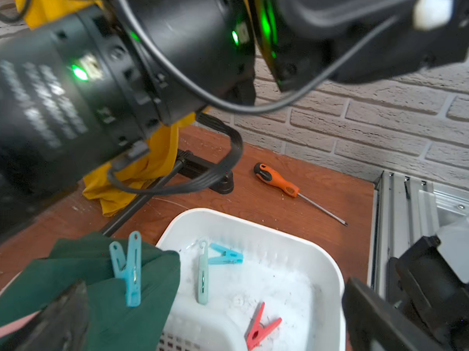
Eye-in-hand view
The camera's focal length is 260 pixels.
the red clothespin left or right of hand: Right
the white tray located at column 288, row 274 distance (gripper tips): 13.6 in
Up or down in image to aim the jaws at the red clothespin: Down
the red clothespin distance along gripper axis: 5.0 in
